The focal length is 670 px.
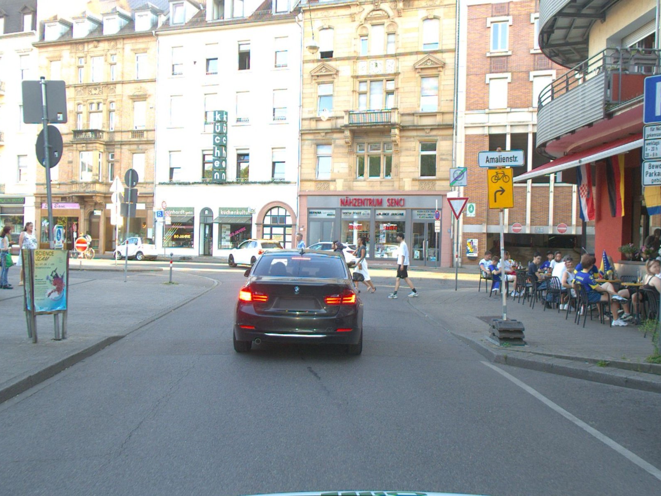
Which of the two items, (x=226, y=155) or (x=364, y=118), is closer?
(x=364, y=118)

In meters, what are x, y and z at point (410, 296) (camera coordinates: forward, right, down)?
(19.93, 2.38, 1.37)

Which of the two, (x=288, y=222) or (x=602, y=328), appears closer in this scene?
(x=602, y=328)

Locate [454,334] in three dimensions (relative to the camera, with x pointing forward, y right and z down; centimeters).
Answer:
(1223, 228, 151)

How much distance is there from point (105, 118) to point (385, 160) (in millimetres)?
22736

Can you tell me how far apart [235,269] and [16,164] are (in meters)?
31.4

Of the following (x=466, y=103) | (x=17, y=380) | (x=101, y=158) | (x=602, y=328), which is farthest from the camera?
(x=101, y=158)

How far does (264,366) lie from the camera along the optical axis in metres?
8.22

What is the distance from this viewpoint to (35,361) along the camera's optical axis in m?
7.98

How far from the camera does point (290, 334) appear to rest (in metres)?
8.41

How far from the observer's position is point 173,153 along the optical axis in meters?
49.8

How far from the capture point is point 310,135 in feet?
149

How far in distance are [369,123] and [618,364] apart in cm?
3539

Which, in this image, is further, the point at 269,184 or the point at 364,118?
the point at 269,184

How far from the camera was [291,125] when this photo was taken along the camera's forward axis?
4609 cm

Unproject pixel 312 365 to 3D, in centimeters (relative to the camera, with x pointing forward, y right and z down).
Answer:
(828, -23, 139)

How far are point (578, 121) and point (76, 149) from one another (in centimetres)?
4484

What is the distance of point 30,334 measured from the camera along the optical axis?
33.3 feet

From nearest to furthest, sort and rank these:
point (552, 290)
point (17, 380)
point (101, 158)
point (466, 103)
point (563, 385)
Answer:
point (17, 380), point (563, 385), point (552, 290), point (466, 103), point (101, 158)

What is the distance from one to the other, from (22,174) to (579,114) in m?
51.5

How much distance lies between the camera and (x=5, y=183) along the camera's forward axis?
182 feet

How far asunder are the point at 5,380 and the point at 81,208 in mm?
48524

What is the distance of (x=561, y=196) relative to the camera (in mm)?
39896
